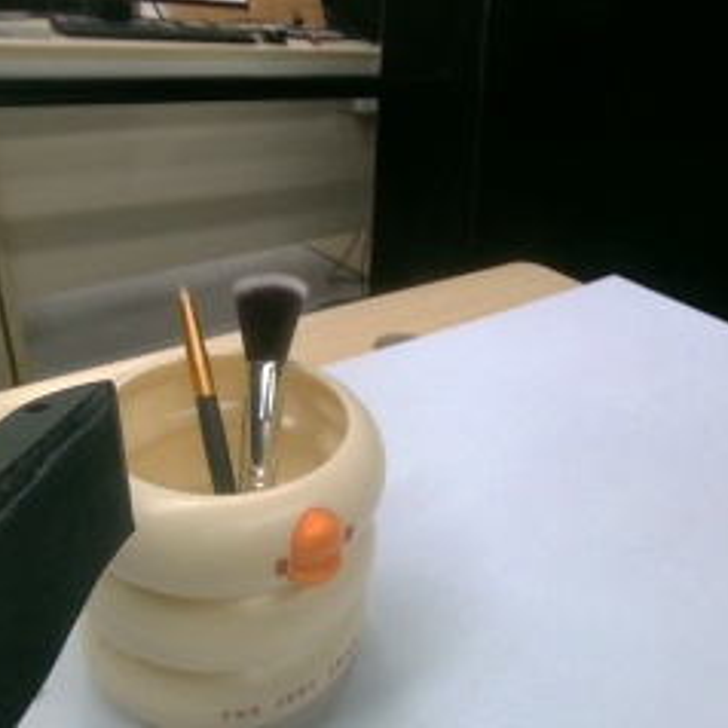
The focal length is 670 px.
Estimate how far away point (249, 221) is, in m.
1.691
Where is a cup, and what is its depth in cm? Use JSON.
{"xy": [221, 619], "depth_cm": 18.9}
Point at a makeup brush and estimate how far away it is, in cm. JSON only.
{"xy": [267, 292], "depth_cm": 23.0}
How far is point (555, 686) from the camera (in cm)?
24.7
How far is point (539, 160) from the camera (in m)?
1.416
